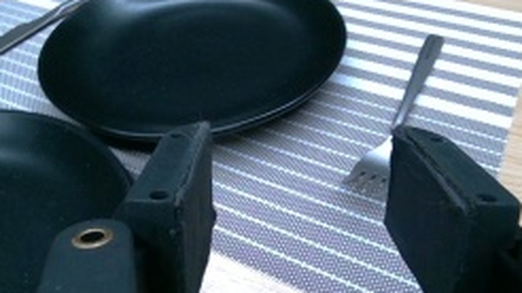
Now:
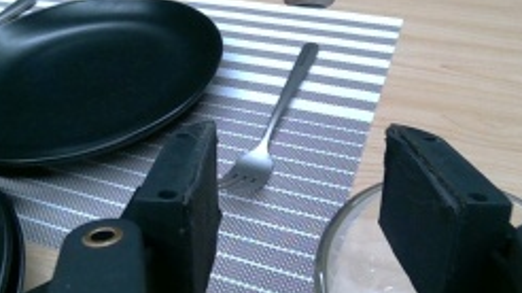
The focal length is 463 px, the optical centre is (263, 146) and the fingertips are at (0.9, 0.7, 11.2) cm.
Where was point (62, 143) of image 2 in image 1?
[176, 120]
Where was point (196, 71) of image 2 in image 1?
[316, 55]
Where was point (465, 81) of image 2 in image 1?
out of view
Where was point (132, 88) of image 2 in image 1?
[247, 67]
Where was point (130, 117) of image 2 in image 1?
[246, 99]
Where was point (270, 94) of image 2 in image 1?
[393, 87]
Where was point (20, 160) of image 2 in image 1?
[133, 133]
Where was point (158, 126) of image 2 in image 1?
[278, 111]
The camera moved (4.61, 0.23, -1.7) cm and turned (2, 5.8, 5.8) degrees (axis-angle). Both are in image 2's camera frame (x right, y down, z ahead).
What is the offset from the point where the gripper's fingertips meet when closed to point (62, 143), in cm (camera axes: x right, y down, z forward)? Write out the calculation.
Match in image 1: (176, 120)
Lens distortion: small
Without the rotation = (176, 120) rotated by (-2, -5.8, -5.8) degrees = (125, 147)
Parallax in x = 125 - 62 = 63 px
Pixels from centre = 125 - 263 = -138 px
Depth = (focal length * move right - pixels from centre * move ahead) / parallax = (463 * 4.61 - (-138) * (-1.7)) / 63 = (2134.43 - 234.6) / 63 = 1899.83 / 63 = 30.2 cm
Right of the camera = (x - centre x) * depth / focal length = (62 - 263) * 30.2 / 463 = -13.1 cm
Down from the camera = (y - centre y) * depth / focal length = (143 - 146) * 30.2 / 463 = -0.2 cm
From the fingertips = (right, down, depth) - fingertips = (-13.1, -0.2, 30.2) - (0.9, 0.7, 11.2) = (-14.0, -0.9, 19.0) cm
If I closed now, would that point be between the fingertips? no
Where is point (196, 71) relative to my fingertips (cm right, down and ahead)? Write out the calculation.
Match in image 1: (316, 55)
Lens distortion: small
Without the rotation = (316, 55) rotated by (-2, -5.8, -5.8) degrees = (260, 70)
Parallax in x = 260 - 196 = 64 px
Pixels from centre = 260 - 263 = -3 px
Depth = (focal length * move right - pixels from centre * move ahead) / parallax = (463 * 4.61 - (-3) * (-1.7)) / 64 = (2134.43 - 5.1) / 64 = 2129.33 / 64 = 33.3 cm
Right of the camera = (x - centre x) * depth / focal length = (196 - 263) * 33.3 / 463 = -4.8 cm
Down from the camera = (y - centre y) * depth / focal length = (71 - 146) * 33.3 / 463 = -5.4 cm
From the fingertips = (right, down, depth) - fingertips = (-4.8, -5.4, 33.3) - (0.9, 0.7, 11.2) = (-5.7, -6.1, 22.1) cm
If I closed now, would that point be between the fingertips? no
